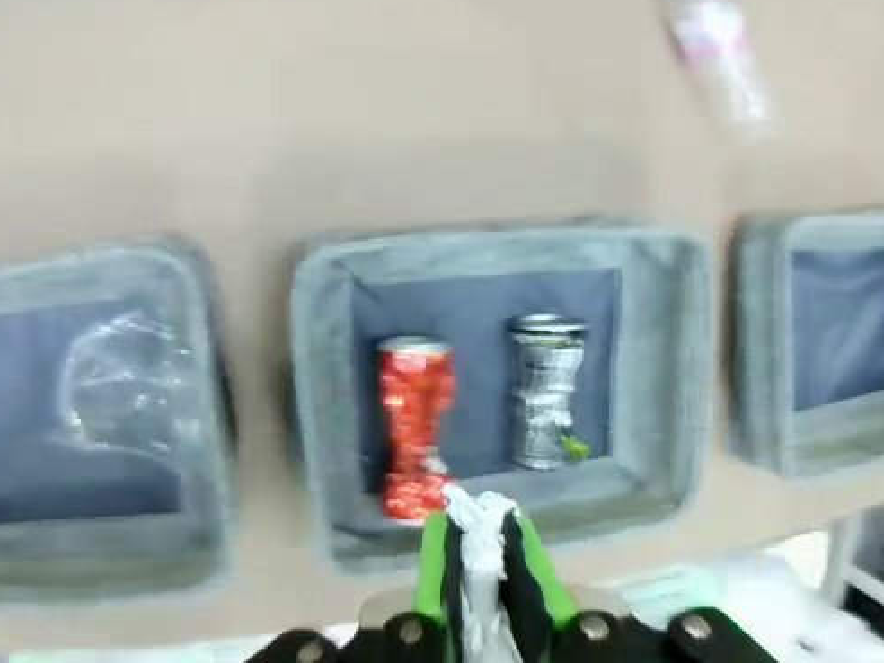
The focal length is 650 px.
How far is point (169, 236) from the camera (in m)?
0.410
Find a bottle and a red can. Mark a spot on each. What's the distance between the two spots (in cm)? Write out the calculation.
Bottle: at (705, 20), depth ≈ 42.1 cm
Red can: at (417, 383), depth ≈ 42.7 cm
Offset in the image plane ≈ 35.7 cm
Depth offset = 42.7 - 42.1 = 0.6 cm
Distance = √(offset in the image plane² + depth offset²) = √(35.7² + 0.6²) = 35.7 cm
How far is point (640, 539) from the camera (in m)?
0.560
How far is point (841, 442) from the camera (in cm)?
55.5
